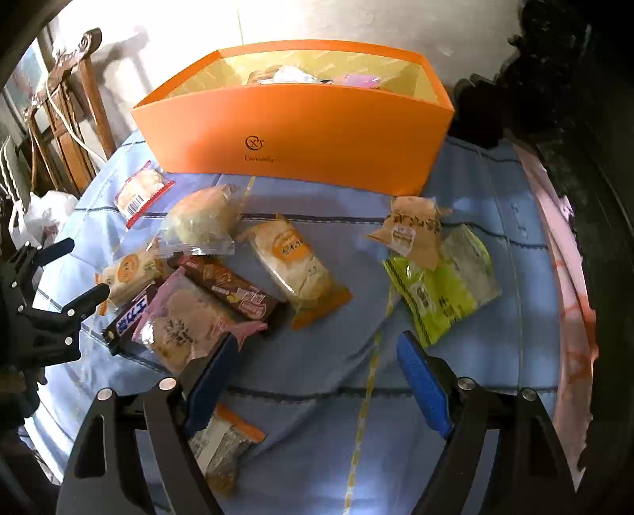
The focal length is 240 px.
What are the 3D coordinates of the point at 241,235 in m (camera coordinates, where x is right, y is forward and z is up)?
(-0.073, 0.223, 0.032)

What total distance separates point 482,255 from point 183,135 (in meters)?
0.323

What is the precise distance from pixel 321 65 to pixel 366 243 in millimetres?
300

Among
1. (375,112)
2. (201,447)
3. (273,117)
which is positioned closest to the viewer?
(201,447)

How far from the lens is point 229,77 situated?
0.303 metres

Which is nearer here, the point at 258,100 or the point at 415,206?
the point at 258,100

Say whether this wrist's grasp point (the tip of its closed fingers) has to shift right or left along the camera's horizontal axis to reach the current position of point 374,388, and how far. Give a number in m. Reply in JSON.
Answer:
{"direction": "right", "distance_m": 0.040}

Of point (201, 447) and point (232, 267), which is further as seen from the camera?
point (232, 267)

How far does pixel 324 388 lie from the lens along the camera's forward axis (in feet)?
0.541

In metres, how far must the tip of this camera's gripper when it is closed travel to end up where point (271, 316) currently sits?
0.068

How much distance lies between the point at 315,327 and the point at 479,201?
0.787 ft

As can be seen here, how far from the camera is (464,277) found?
17.6cm

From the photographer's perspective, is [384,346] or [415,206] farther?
[415,206]

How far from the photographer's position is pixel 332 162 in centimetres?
21.8

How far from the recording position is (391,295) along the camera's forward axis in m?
0.195

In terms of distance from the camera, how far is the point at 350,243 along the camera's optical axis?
8.57 inches

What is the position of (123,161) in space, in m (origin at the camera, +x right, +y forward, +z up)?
(-0.356, 0.306, 0.195)

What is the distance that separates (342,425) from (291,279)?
118mm

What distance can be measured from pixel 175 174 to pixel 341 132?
23.1 centimetres

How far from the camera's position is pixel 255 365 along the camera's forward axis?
173mm

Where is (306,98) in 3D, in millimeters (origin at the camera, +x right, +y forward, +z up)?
(-10, 159, 134)

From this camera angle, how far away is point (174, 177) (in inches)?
10.64

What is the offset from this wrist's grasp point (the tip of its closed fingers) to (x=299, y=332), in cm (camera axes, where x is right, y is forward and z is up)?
(-1.6, 5.5, -1.3)

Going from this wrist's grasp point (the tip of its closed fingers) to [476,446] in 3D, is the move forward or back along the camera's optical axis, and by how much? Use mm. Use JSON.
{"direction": "back", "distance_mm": 88}

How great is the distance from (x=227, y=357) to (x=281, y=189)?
0.196 metres

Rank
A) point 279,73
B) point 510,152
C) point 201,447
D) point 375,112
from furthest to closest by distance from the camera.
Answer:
point 510,152 → point 279,73 → point 375,112 → point 201,447

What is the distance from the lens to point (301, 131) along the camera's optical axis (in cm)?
19.1
